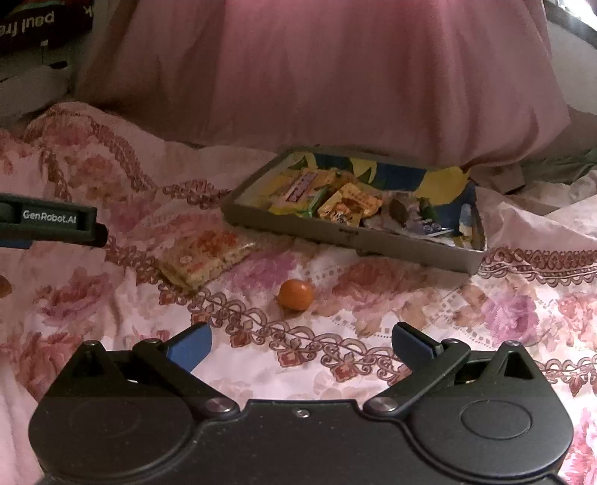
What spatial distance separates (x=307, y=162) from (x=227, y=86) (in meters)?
0.351

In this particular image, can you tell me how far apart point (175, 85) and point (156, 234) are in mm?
630

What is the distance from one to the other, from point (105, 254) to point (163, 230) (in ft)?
0.324

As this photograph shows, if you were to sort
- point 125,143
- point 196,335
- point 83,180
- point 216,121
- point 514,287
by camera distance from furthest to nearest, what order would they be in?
point 216,121 → point 125,143 → point 83,180 → point 514,287 → point 196,335

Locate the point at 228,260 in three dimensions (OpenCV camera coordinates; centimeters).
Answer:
(-8.6, 0.3, 31.7)

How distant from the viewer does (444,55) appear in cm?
37.7

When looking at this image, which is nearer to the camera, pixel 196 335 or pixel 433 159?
pixel 196 335

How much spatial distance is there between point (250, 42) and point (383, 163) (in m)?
0.458

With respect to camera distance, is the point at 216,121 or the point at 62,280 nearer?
the point at 62,280

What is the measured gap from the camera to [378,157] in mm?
496

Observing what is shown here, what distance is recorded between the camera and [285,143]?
64.3 centimetres

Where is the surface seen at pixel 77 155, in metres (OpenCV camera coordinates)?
(-0.437, -0.201, 0.385)

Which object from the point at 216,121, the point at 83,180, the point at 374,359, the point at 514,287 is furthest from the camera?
the point at 216,121

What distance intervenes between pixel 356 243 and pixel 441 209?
185 millimetres

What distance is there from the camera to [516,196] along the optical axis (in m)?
0.449

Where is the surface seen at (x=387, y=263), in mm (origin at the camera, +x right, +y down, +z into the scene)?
(102, 6, 320)

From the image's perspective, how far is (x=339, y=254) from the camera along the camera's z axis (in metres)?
0.334

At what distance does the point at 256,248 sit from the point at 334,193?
13.0 cm

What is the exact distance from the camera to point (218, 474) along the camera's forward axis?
0.036 metres

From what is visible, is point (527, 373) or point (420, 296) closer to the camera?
point (527, 373)

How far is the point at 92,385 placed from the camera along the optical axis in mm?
52

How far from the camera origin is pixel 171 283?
0.292 meters

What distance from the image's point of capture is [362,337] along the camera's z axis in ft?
0.805
